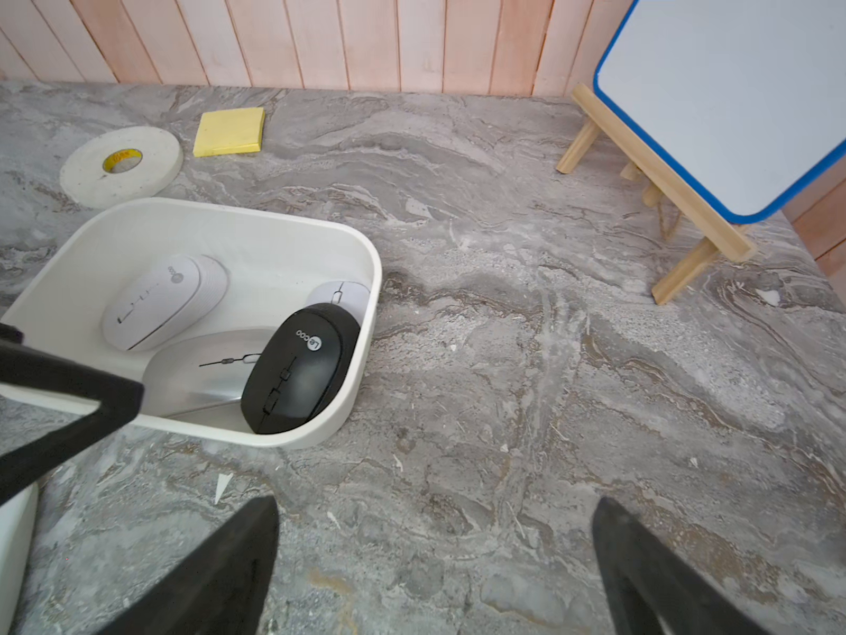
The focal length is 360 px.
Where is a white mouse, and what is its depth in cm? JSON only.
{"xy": [182, 287], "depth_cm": 31.7}
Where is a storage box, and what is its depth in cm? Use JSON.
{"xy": [281, 254], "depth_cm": 32.4}
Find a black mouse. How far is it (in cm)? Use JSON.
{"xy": [302, 366], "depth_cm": 24.2}
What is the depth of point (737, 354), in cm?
31.7
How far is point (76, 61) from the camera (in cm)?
49.6
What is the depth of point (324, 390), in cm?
24.2
